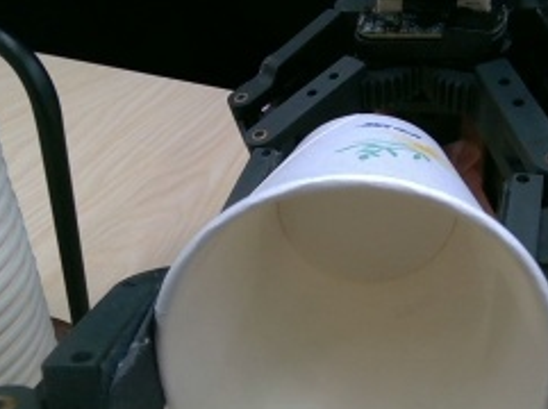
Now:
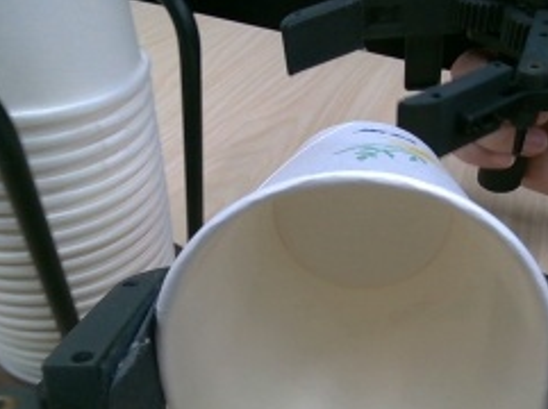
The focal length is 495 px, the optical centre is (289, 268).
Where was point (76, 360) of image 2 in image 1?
on the gripper
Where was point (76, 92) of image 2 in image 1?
out of view
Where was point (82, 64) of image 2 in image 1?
out of view
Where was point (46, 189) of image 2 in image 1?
out of view
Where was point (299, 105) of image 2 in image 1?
[209, 158]
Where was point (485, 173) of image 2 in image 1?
hidden
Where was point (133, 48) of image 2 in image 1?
out of view
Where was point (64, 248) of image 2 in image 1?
out of view
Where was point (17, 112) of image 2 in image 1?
out of view
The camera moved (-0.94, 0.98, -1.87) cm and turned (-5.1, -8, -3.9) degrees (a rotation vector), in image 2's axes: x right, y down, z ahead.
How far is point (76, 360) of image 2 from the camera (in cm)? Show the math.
Match in image 1: it moves with the camera, so can't triangulate
Estimated depth ≈ 6.7 cm
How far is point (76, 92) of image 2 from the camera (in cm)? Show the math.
Match in image 1: out of view, so can't triangulate
Estimated depth ≈ 11.3 cm
